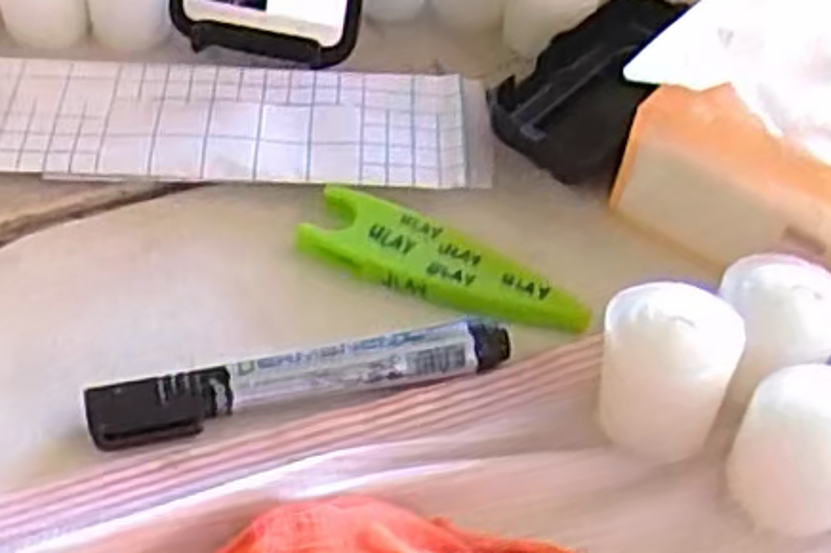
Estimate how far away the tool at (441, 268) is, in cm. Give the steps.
Edge pixels: (300, 224), (577, 333)
Real size across the line of sight ≈ 10.6 cm
Apparent size = √((577 − 300)² + (333 − 224)²) = 298 px
Focal length ≈ 1100 px
Distance from the camera = focal length × real size ÷ apparent size = 1100 × 10.6 ÷ 298 = 39.1 cm
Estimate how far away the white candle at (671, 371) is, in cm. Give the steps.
Edge pixels: (671, 281), (671, 462)
Real size across the line of sight ≈ 5.5 cm
Apparent size = 462 − 281 = 181 px
Distance from the camera = focal length × real size ÷ apparent size = 1100 × 5.5 ÷ 181 = 33.4 cm
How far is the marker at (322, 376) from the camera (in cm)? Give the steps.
Edge pixels: (84, 422), (512, 344)
Real size across the line of sight ≈ 13.9 cm
Apparent size = √((512 − 84)² + (422 − 344)²) = 435 px
Distance from the camera = focal length × real size ÷ apparent size = 1100 × 13.9 ÷ 435 = 35.1 cm
